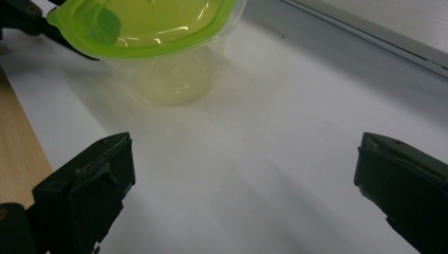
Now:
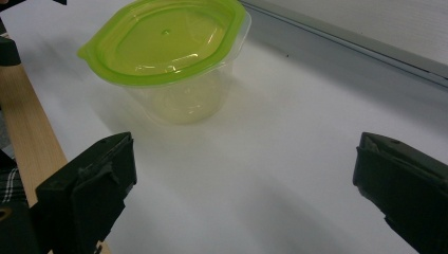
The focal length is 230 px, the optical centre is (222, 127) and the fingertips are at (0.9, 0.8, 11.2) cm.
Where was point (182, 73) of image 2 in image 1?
[169, 47]
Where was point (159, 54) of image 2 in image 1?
[143, 25]
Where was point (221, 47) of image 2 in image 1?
[214, 20]
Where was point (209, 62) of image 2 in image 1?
[201, 36]
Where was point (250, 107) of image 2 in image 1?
[243, 90]
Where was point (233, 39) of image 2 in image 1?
[228, 12]
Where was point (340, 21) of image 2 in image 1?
[339, 2]
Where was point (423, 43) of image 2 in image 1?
[422, 29]
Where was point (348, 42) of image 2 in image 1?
[345, 25]
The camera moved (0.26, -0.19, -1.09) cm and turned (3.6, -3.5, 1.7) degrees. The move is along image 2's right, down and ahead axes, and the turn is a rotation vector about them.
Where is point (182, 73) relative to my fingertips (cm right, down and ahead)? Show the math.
Match in image 1: (169, 47)
Lens distortion: small
Corrected for the turn = (169, 47) rotated by (-3.6, 3.5, -1.7) degrees = (182, 65)
Disparity in y = 65 - 73 = -8 px, too small to triangulate
Depth: about 12.6 cm
Right of the camera = (x - centre x) * depth / focal length = (182 - 222) * 12.6 / 230 = -2.2 cm
Down from the camera = (y - centre y) * depth / focal length = (73 - 127) * 12.6 / 230 = -3.0 cm
From the fingertips = (right, down, depth) - fingertips = (-2.2, -3.0, 12.6) - (0.9, 0.8, 11.2) = (-3.1, -3.8, 1.4) cm
Between the fingers? no
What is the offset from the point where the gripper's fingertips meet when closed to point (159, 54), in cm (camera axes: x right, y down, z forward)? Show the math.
Match in image 1: (143, 25)
Lens distortion: small
Corrected for the turn = (143, 25) rotated by (-3.6, 3.5, -1.7) degrees = (158, 46)
Disparity in y = 46 - 54 = -8 px, too small to triangulate
Depth: about 15.3 cm
Right of the camera = (x - centre x) * depth / focal length = (159 - 222) * 15.3 / 230 = -4.2 cm
Down from the camera = (y - centre y) * depth / focal length = (54 - 127) * 15.3 / 230 = -4.9 cm
From the fingertips = (right, down, depth) - fingertips = (-4.2, -4.9, 15.3) - (0.9, 0.8, 11.2) = (-5.1, -5.7, 4.1) cm
Between the fingers? no
